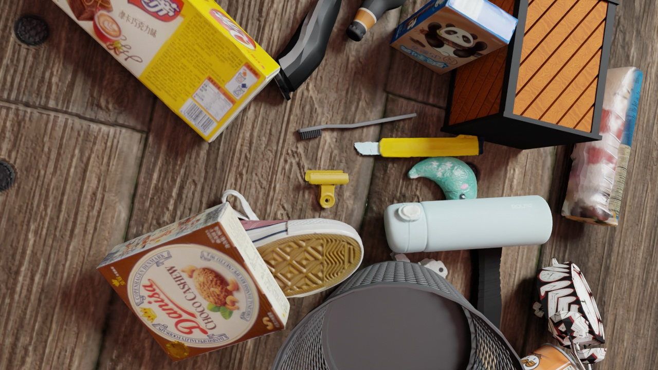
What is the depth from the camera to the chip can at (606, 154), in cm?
69.4
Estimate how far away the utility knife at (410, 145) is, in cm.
63.4
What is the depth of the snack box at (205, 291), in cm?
49.8
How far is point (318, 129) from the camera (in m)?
0.617
